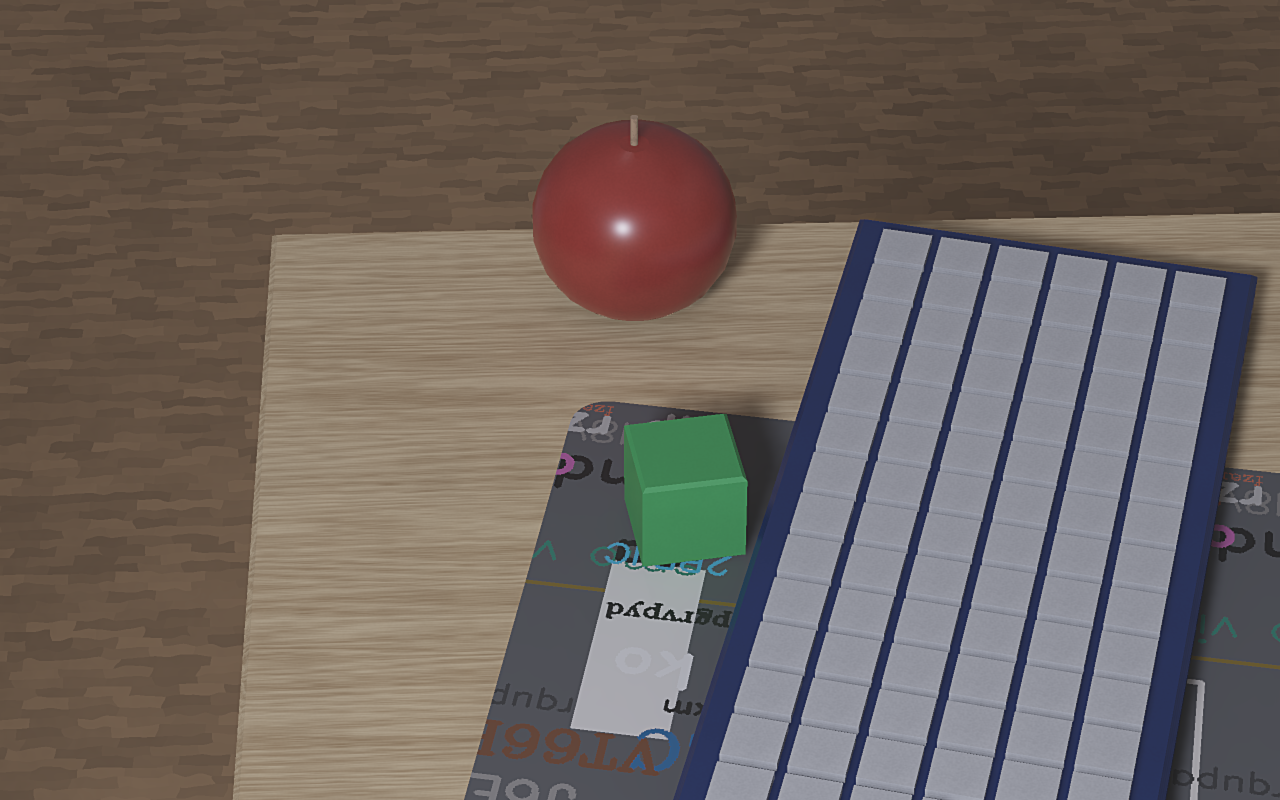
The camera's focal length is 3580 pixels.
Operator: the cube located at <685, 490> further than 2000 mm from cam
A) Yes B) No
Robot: B) No
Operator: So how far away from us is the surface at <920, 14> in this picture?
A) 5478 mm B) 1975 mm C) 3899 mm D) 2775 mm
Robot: D) 2775 mm
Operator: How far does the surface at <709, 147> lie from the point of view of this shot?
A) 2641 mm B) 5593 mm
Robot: A) 2641 mm
